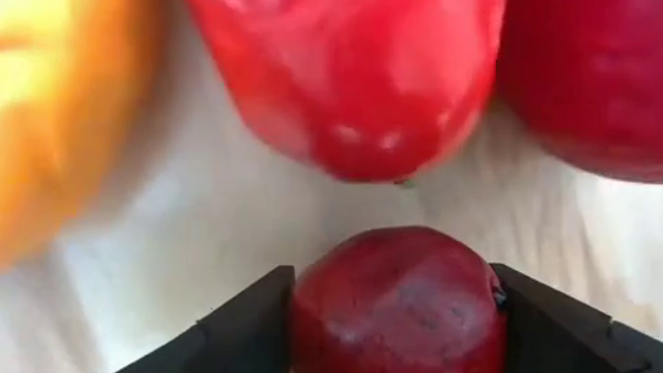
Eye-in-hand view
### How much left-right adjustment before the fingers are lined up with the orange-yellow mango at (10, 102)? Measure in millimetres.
Left: 60 millimetres

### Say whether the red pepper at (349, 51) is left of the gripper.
Yes

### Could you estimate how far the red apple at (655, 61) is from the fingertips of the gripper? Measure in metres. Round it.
0.07 metres

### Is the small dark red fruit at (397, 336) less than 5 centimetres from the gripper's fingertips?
Yes

